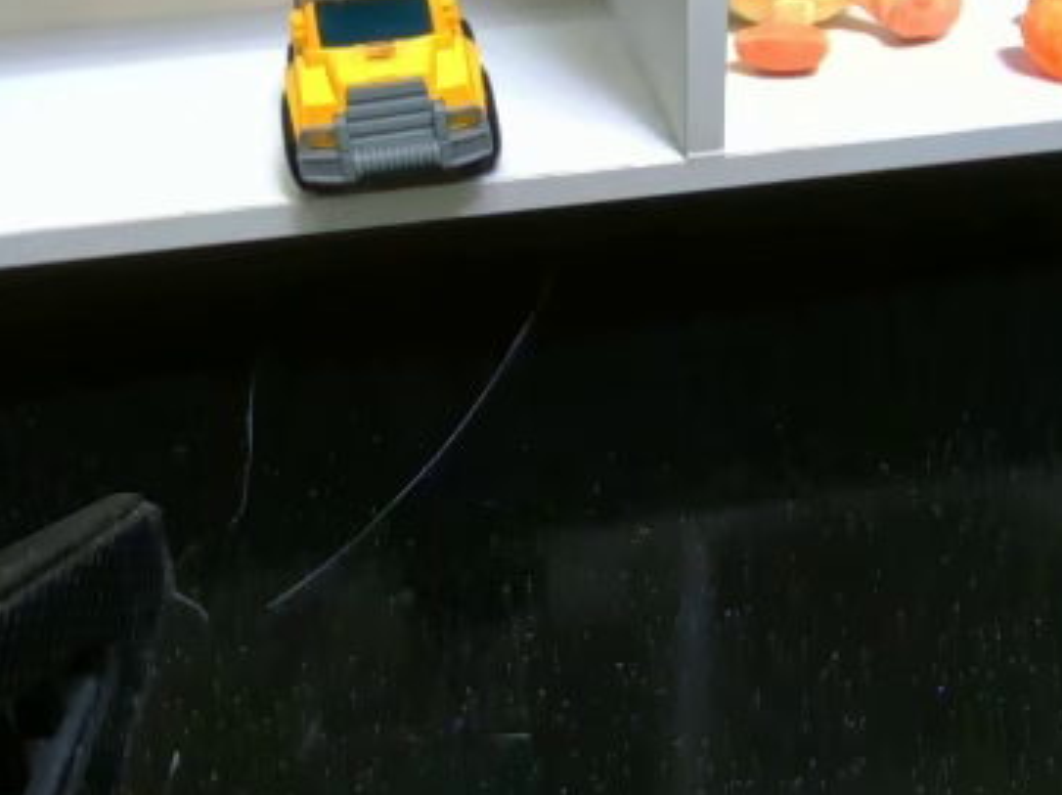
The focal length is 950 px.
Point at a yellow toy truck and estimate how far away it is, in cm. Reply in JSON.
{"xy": [391, 118], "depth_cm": 26.7}
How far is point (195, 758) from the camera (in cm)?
24.2
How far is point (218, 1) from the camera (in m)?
0.437
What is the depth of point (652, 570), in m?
0.287
